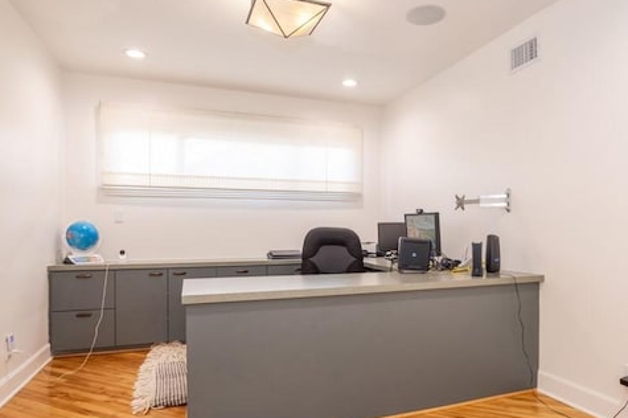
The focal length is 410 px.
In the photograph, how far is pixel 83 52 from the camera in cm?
384

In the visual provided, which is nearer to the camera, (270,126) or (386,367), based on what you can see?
(386,367)

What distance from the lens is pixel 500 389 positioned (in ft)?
8.51

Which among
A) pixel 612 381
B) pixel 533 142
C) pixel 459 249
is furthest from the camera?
pixel 459 249

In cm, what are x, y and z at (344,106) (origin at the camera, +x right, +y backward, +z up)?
(39, -510, 125)

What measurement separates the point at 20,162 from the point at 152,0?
57.9 inches

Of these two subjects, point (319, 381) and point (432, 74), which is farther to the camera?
point (432, 74)

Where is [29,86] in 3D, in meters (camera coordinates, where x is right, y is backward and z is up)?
(-2.11, -3.35, 0.90)

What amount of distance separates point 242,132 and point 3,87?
218 cm

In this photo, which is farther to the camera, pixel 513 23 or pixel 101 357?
pixel 101 357

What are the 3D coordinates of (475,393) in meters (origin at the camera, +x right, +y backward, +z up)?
(1.06, -2.53, -1.21)

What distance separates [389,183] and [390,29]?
2138mm

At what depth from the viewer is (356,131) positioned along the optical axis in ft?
16.7

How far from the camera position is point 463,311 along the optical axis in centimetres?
253

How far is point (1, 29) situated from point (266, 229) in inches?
107

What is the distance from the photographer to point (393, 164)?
16.0 feet

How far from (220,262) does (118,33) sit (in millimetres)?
2099

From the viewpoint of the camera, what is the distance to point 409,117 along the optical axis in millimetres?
4548

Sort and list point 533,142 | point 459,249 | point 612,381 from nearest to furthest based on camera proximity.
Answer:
point 612,381, point 533,142, point 459,249

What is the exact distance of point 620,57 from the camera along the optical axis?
224cm

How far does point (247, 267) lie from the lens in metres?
4.18

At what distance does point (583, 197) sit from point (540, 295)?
749mm

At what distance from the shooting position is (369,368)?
2.31m
